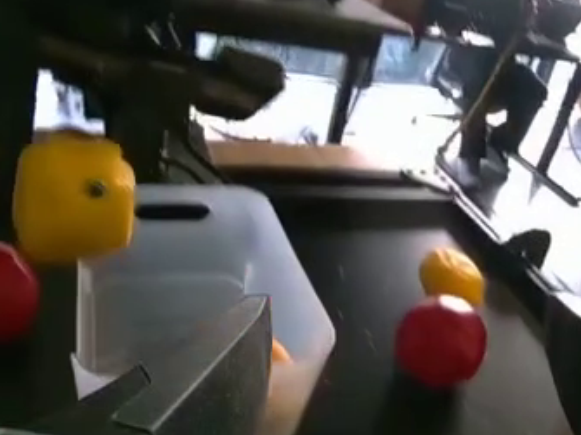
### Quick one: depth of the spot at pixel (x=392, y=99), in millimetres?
approx. 3493 millimetres

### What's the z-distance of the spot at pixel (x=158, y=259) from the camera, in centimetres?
approx. 47.7 centimetres

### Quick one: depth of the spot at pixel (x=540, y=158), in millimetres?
approx. 3230 millimetres

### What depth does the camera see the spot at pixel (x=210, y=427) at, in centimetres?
approx. 7.4 centimetres

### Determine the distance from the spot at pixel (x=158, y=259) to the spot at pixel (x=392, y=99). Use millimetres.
approx. 3205 millimetres

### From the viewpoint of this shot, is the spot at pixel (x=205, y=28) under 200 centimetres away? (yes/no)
yes

